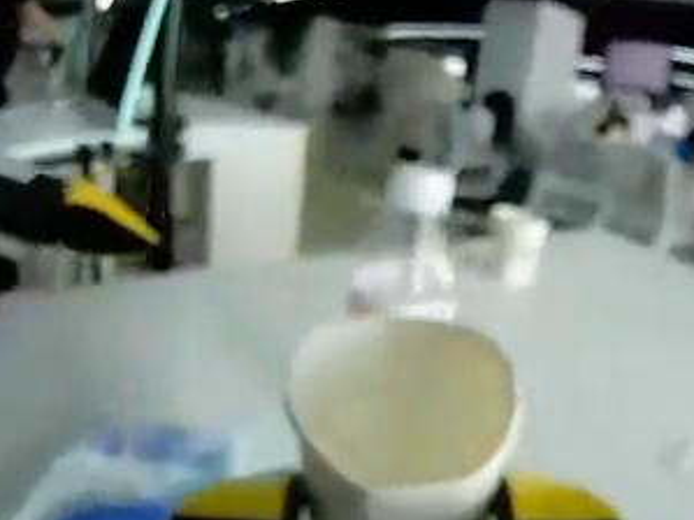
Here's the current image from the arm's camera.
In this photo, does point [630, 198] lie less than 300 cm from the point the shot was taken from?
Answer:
Yes.
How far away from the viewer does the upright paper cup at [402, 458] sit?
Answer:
8.5 cm.
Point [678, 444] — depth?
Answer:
30.2 cm.
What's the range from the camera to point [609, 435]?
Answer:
31.8 cm.
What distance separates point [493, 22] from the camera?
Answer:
489.9 cm.
